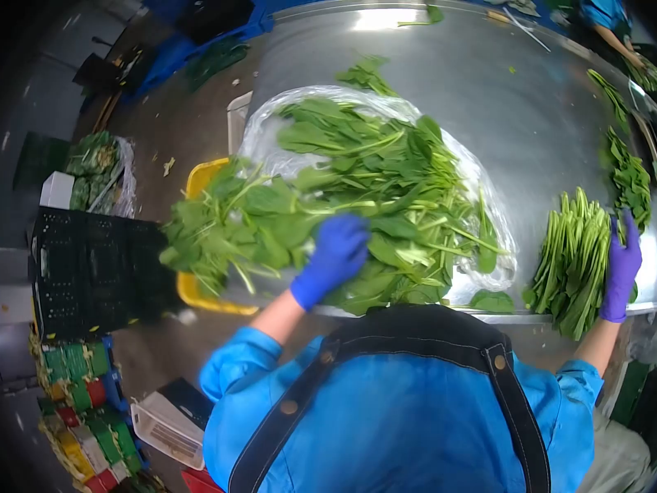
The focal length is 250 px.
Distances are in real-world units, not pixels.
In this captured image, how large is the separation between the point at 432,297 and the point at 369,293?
0.447 feet

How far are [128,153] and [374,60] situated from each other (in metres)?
2.239

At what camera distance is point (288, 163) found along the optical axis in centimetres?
59.9

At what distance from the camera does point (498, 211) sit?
0.444 metres

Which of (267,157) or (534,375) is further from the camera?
(267,157)

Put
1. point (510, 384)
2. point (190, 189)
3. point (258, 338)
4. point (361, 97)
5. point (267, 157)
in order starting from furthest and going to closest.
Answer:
point (190, 189)
point (267, 157)
point (361, 97)
point (258, 338)
point (510, 384)

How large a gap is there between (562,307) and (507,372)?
350mm

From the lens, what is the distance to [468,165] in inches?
18.93

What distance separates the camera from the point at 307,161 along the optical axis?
1.906 ft

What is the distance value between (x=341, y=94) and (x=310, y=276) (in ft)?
1.499

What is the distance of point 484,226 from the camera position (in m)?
0.447

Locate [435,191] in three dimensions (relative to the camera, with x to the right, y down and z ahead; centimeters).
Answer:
(21.1, -11.2, 46.5)

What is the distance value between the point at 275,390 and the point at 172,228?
3.050 ft

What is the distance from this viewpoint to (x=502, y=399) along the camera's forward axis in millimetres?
158

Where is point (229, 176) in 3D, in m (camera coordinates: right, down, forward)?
(-0.240, -0.171, 0.568)

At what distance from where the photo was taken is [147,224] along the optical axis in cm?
121.3

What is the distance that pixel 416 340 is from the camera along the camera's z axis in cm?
23.7

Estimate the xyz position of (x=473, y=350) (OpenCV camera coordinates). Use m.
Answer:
(0.149, 0.105, 0.213)

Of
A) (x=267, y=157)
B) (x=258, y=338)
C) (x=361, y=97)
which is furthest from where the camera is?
(x=267, y=157)

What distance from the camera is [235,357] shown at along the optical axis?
0.310m

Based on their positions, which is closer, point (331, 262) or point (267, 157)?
point (331, 262)

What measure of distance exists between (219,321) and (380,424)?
1559 millimetres
